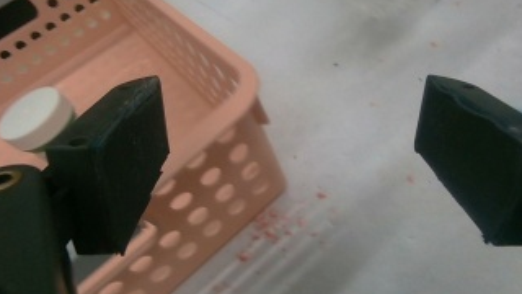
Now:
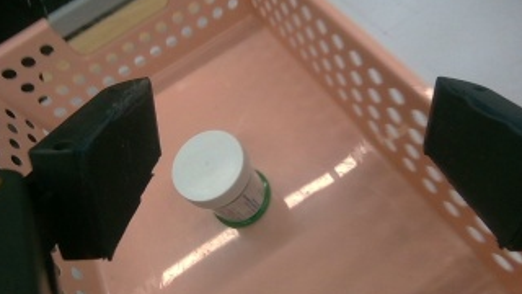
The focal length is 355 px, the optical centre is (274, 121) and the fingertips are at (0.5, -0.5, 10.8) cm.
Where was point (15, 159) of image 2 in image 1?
out of view
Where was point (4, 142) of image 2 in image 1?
out of view
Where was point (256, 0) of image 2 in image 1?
[125, 12]
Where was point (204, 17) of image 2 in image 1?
[79, 26]
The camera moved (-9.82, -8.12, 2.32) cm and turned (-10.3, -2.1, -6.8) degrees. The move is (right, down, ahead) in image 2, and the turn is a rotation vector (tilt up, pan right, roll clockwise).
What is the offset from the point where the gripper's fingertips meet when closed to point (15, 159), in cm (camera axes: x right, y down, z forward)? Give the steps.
Same point in image 1: out of view, so can't triangulate
Estimated depth ≈ 22.5 cm
Right of the camera ≈ -16.6 cm
Down from the camera ≈ 2.4 cm
From the fingertips = (right, down, depth) - fingertips = (-16.6, 2.4, 22.5) - (0.5, -0.5, 10.8) = (-17.1, 2.9, 11.7) cm
If I closed now, would that point be between the fingertips? no
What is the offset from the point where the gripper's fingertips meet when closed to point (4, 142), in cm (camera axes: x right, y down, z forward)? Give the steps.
Same point in image 1: out of view, so can't triangulate
Estimated depth ≈ 22.2 cm
Right of the camera ≈ -17.1 cm
Down from the camera ≈ 1.3 cm
From the fingertips = (right, down, depth) - fingertips = (-17.1, 1.3, 22.2) - (0.5, -0.5, 10.8) = (-17.6, 1.8, 11.4) cm
If I closed now, would that point be between the fingertips? no
